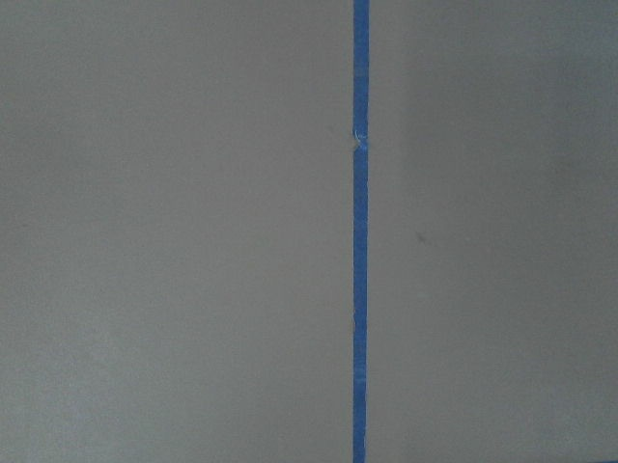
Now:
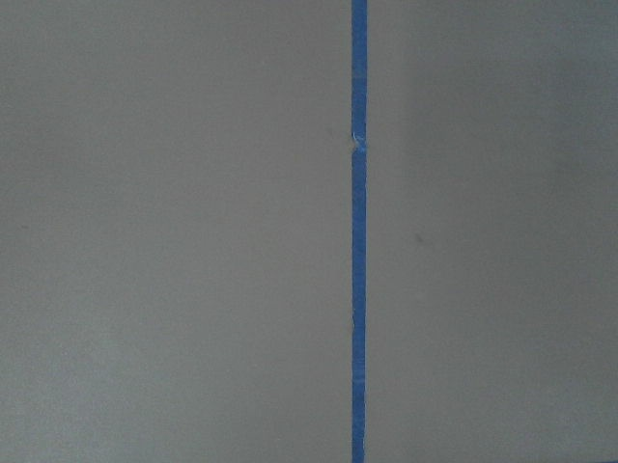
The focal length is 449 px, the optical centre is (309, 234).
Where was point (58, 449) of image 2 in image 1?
[58, 448]
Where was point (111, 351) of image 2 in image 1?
[111, 350]
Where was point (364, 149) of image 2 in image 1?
[366, 148]
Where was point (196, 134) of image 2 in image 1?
[197, 132]
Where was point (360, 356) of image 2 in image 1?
[361, 355]
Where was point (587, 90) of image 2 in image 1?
[589, 88]
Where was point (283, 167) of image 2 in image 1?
[284, 165]
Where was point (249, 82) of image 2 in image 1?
[250, 80]
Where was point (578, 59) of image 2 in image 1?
[580, 57]
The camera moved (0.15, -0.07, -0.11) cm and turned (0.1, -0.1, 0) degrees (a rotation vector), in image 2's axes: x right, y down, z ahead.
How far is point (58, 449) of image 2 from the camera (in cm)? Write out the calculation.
In image 1: (58, 448)
Lens distortion: small
With the camera's turn undone = (58, 448) rotated by (-0.1, 0.1, 0) degrees = (59, 449)
Disparity in x = 59 - 58 = 1 px, too small to triangulate
Depth ~ 32.6 cm
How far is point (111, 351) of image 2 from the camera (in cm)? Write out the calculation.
In image 1: (111, 350)
Lens distortion: small
With the camera's turn undone = (111, 350) rotated by (-0.1, 0.1, 0) degrees = (112, 351)
Disparity in x = 112 - 111 = 1 px, too small to triangulate
Depth ~ 31.6 cm
